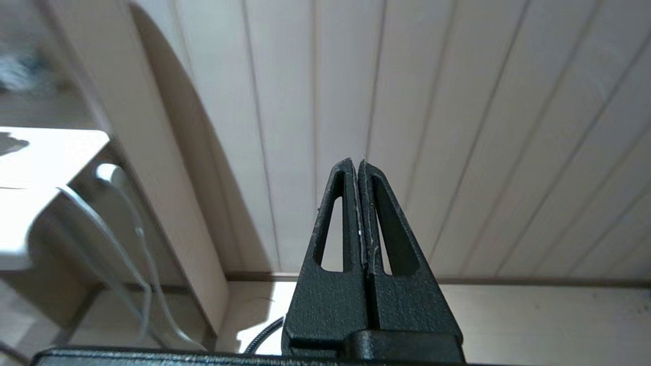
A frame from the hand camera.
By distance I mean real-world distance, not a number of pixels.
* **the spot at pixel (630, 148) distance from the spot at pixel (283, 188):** 749 millimetres
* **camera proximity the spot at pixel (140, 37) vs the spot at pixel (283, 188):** the spot at pixel (140, 37)
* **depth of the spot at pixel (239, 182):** 863 millimetres
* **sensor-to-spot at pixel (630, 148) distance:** 652 millimetres
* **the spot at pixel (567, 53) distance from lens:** 552 millimetres
